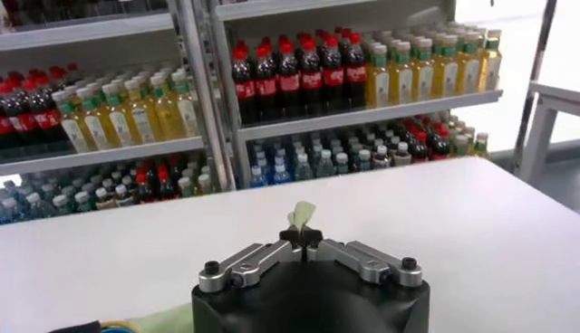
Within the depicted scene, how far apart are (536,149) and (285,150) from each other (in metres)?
0.797

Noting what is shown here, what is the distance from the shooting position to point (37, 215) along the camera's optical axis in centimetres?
102.4

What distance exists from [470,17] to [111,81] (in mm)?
1407

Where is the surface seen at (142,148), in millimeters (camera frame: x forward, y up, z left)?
(944, 67, 476)

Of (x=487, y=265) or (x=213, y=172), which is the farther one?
(x=213, y=172)

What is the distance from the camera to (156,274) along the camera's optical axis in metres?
0.328

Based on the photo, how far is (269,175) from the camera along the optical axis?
3.486ft

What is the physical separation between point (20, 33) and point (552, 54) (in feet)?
7.342

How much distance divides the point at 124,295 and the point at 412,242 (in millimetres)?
308

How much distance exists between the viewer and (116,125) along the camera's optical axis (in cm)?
93.3

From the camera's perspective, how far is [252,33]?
3.721ft

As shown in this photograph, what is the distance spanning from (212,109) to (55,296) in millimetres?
581

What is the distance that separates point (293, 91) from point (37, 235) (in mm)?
717

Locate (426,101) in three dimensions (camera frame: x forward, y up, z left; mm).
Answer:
(961, 220, -427)

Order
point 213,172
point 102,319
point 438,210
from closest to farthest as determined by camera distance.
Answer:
point 102,319 → point 438,210 → point 213,172

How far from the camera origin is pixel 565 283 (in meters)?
0.261

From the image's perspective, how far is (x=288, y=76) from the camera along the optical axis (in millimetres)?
924

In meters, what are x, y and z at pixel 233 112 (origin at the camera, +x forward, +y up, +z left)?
(0.961, 0.184, 0.192)

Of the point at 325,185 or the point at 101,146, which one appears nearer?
the point at 325,185

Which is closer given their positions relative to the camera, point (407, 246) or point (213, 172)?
point (407, 246)

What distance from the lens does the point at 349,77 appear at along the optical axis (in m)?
0.936

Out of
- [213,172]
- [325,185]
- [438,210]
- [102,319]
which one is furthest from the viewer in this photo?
[213,172]

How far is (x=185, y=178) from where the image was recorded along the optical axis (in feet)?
3.383
